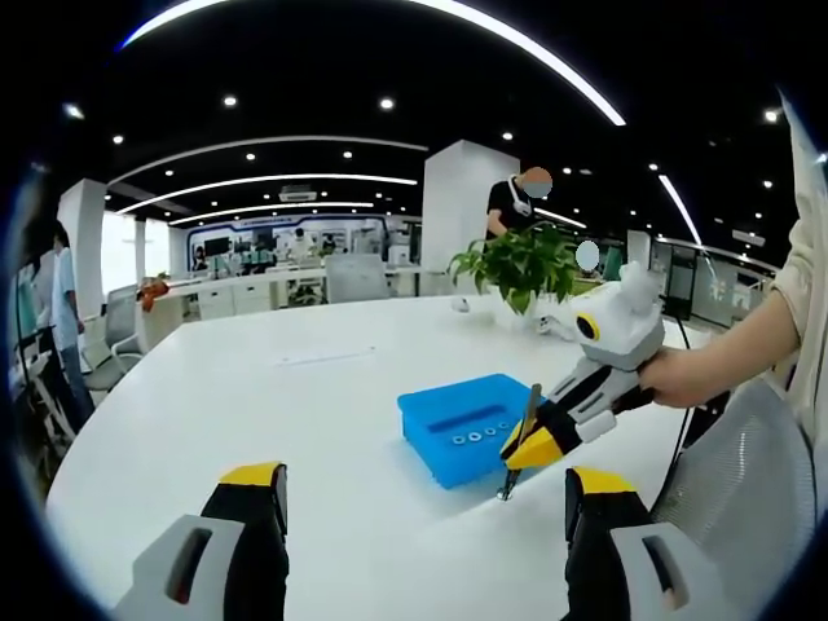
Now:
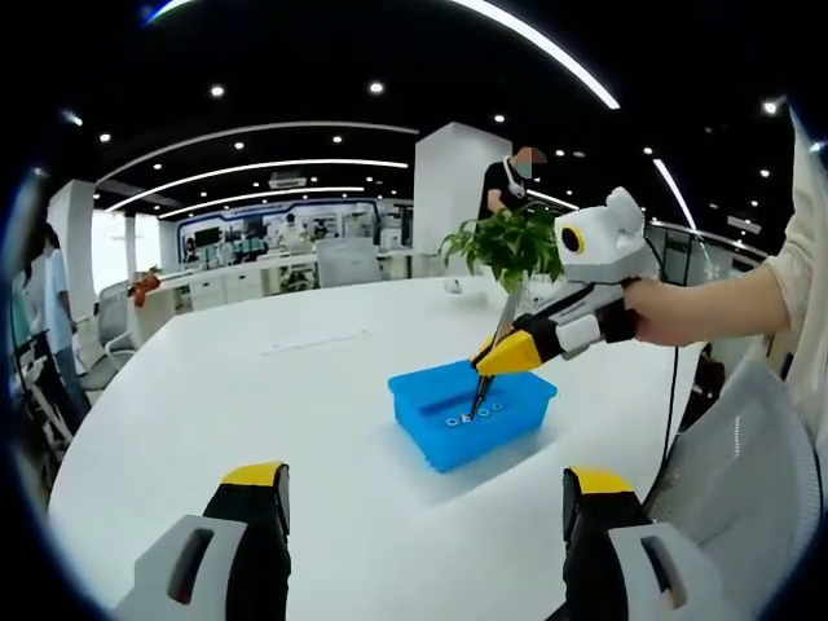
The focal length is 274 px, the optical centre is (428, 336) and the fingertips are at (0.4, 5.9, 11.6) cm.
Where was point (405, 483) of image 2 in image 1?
[411, 497]
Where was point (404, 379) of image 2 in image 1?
[413, 397]
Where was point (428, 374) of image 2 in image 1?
[437, 393]
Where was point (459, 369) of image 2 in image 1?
[468, 388]
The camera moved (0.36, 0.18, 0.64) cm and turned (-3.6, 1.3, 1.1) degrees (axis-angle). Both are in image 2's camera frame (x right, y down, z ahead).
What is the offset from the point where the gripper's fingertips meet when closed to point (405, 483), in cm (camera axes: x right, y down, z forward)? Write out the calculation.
In image 1: (411, 497)
Lens distortion: too large to triangulate
Depth by eye ~ 23.3 cm
Right of the camera ~ -2.2 cm
Down from the camera ~ 13.9 cm
From the fingertips = (right, down, depth) - fingertips = (-2.2, 13.9, 23.3) - (0.4, 5.9, 11.6) = (-2.6, 8.0, 11.7) cm
Between the fingers? no
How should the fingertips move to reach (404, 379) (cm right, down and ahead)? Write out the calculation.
In image 1: (413, 397)
Lens distortion: small
Without the rotation = (413, 397) rotated by (3.6, -1.3, -1.1) degrees = (408, 380)
Parallax in x = 408 - 404 = 4 px, too small to triangulate
Depth by eye ~ 31.7 cm
Right of the camera = (x - centre x) * depth / focal length = (404 - 428) * 31.7 / 274 = -2.8 cm
Down from the camera = (y - centre y) * depth / focal length = (379 - 336) * 31.7 / 274 = 5.0 cm
From the fingertips = (right, down, depth) - fingertips = (-2.8, 5.0, 31.7) - (0.4, 5.9, 11.6) = (-3.2, -0.9, 20.1) cm
Between the fingers? no
